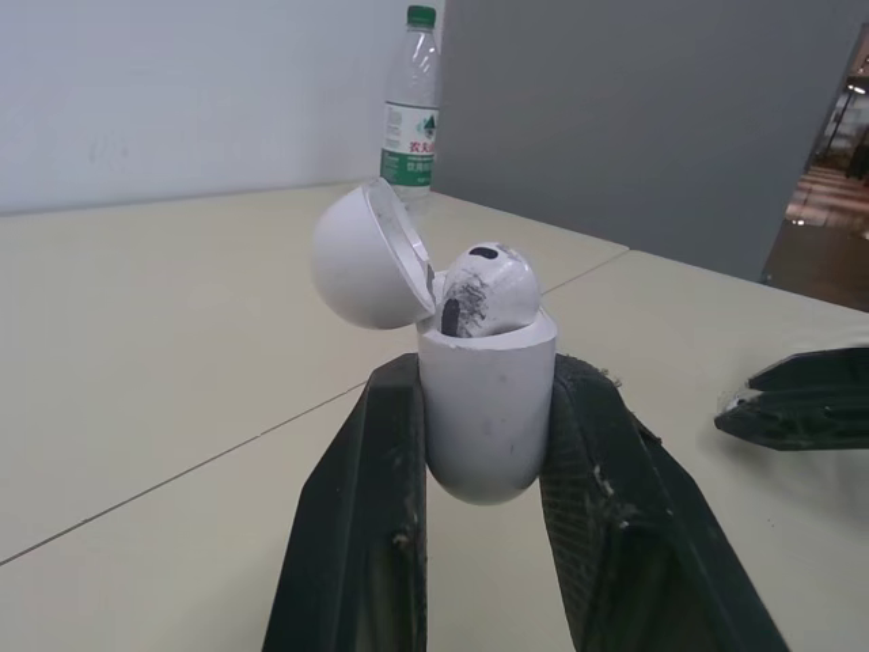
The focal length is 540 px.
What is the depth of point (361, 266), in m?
0.072
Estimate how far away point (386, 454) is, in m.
0.065
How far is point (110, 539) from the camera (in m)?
0.188
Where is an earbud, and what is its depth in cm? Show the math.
Location: (490, 284)
Endpoints: (443, 290), (539, 290)
Apparent span = 539 - 443 = 96 px
Actual span ≈ 1.3 cm
Distance from the camera = focal length × actual span / apparent span = 540 × 1.3 / 96 = 7.3 cm
